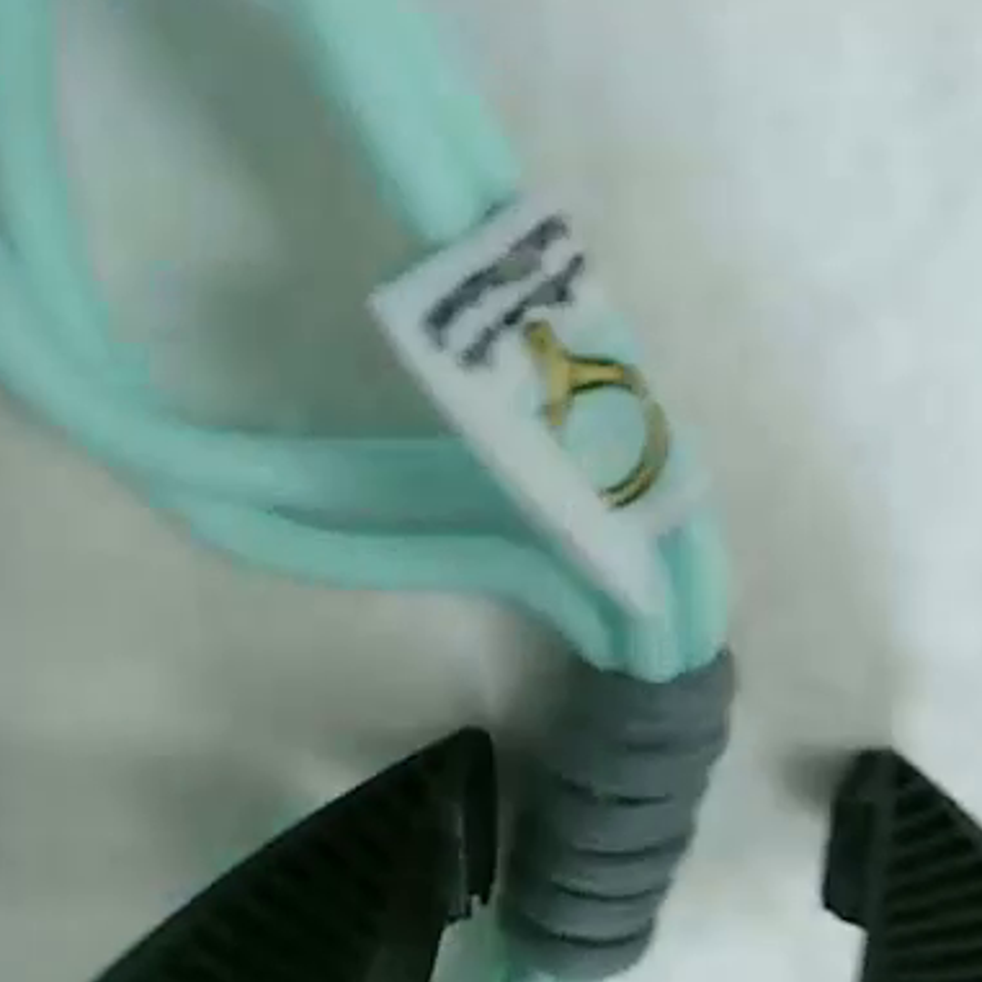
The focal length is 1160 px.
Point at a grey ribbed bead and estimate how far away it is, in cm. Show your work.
Location: (612, 797)
Edge pixels: (525, 772), (695, 832)
Span in pixels = √((695 - 525)² + (832 - 772)²) = 180 px
Actual span ≈ 2.0 cm
Depth = focal length × actual span / span in pixels = 1160 × 2.0 / 180 = 12.9 cm
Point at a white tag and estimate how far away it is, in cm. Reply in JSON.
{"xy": [534, 359], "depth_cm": 10.0}
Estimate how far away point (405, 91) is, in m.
0.095
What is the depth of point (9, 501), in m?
0.125
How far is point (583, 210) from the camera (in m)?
0.112
